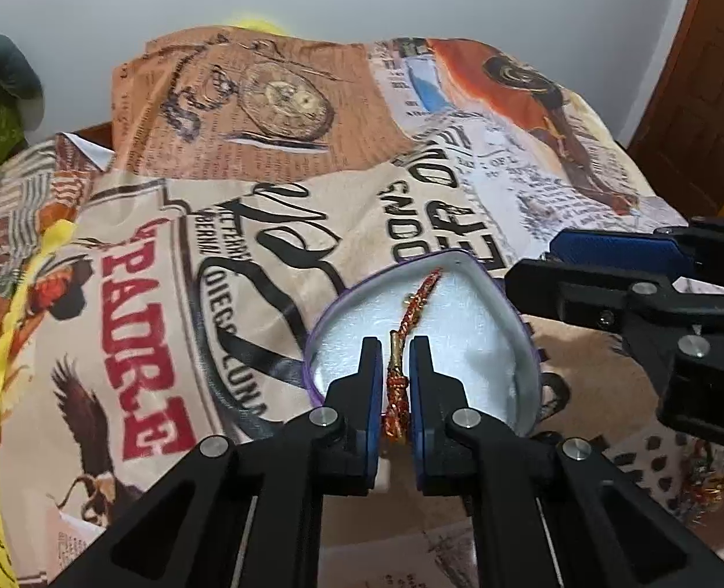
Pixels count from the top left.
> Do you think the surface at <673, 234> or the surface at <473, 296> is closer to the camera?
surface at <673, 234>
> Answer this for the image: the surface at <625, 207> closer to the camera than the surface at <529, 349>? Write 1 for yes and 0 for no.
0
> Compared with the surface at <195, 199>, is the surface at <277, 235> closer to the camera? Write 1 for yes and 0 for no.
1
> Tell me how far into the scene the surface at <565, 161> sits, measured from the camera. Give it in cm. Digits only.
38.6
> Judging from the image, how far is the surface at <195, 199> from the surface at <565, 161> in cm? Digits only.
44.1
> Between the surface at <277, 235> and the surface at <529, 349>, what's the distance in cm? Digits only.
15.8
